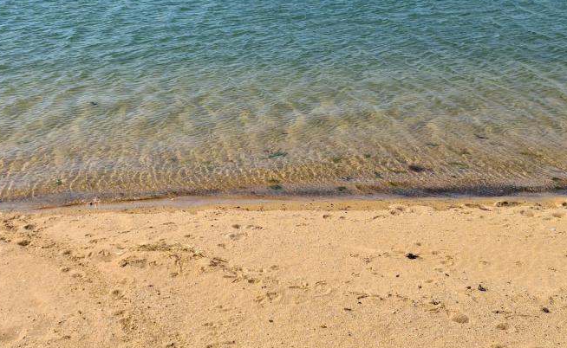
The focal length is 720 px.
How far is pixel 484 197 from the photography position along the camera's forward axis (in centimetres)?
906

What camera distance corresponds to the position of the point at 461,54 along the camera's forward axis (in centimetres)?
1628

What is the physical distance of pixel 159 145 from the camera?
10.3 meters

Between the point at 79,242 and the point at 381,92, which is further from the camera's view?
the point at 381,92

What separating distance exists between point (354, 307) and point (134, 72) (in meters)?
9.22

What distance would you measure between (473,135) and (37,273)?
705 centimetres

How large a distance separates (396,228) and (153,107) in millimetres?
5508

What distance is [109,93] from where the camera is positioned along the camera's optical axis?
12.5 meters

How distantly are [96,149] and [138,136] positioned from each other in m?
0.76

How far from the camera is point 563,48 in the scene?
16.9m

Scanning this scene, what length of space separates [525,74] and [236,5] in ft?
33.0

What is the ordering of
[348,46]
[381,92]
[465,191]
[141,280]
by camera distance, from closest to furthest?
[141,280]
[465,191]
[381,92]
[348,46]

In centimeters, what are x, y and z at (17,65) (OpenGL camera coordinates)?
(-530, 217, -1396)

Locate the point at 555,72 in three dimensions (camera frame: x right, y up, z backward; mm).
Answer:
(5346, 2031, -14808)

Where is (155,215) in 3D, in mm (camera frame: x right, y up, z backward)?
(-1443, -462, -8065)

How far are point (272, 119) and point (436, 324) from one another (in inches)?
243

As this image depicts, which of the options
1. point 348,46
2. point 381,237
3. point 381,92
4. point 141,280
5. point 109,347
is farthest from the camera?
point 348,46

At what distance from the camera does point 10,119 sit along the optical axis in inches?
429

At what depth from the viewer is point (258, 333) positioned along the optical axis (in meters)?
5.48

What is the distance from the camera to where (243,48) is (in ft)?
53.2

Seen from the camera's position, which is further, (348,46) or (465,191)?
(348,46)

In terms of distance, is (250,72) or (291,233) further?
(250,72)

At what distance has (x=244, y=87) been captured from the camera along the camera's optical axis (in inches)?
517
